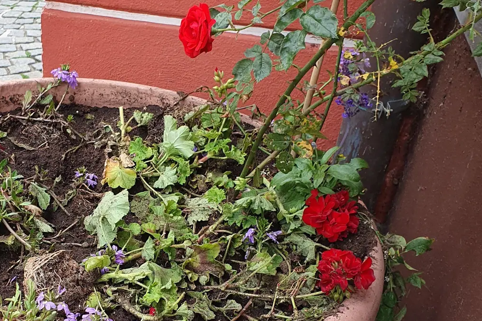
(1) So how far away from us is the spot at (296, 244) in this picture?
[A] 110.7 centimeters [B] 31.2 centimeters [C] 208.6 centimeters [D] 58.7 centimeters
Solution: A
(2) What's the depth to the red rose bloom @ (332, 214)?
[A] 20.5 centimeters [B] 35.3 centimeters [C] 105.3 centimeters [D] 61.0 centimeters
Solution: C
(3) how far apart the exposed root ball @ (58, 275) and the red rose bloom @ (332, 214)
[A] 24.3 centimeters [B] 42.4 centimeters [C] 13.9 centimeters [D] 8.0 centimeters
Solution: B
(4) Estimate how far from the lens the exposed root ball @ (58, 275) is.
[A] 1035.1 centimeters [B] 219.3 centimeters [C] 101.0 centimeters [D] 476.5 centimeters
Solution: C
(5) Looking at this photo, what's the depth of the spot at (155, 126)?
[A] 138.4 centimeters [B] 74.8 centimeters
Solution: A
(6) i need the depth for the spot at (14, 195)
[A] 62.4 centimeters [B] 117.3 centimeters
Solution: B
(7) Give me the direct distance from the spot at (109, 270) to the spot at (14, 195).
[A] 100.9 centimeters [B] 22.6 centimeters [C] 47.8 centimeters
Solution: B
